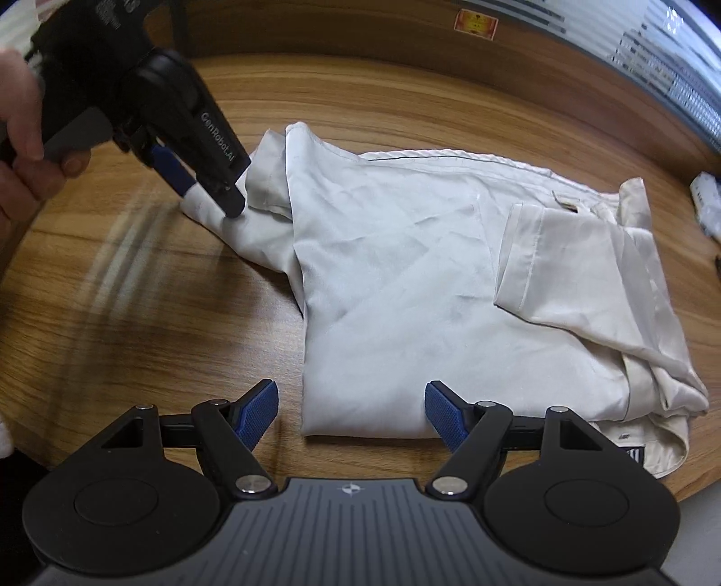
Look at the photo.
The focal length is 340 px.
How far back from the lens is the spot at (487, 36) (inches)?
I'd say 13.8in.
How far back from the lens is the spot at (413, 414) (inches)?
I'd say 6.6in.
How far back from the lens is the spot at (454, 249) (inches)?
I'd say 9.0in.
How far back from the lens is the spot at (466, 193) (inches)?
I'd say 10.2in.
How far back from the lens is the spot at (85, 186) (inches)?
I'd say 9.0in.
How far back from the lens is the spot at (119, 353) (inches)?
I'd say 6.6in.
